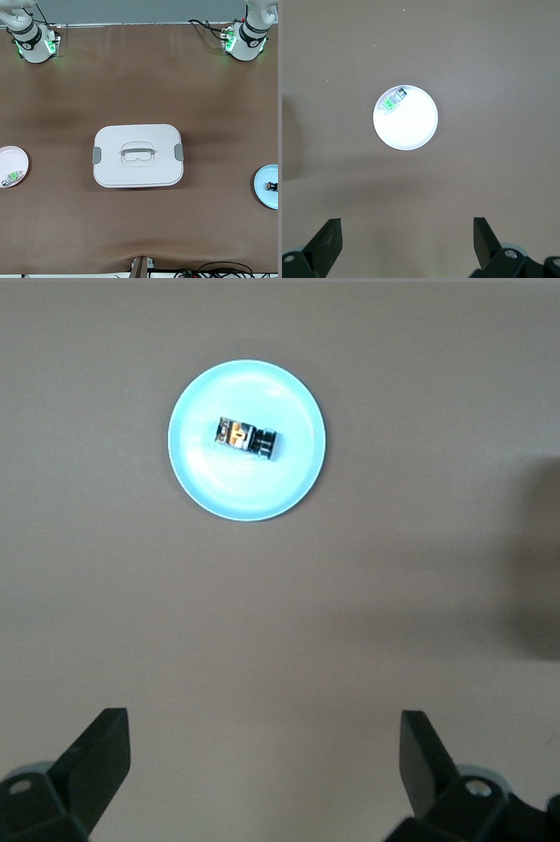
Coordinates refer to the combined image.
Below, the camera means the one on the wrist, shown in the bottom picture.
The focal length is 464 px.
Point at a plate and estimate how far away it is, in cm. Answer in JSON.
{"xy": [254, 491], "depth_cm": 56.3}
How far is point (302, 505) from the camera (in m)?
0.568
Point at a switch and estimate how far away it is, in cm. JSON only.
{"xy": [248, 437], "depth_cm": 52.0}
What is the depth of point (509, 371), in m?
0.543
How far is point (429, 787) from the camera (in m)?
0.119
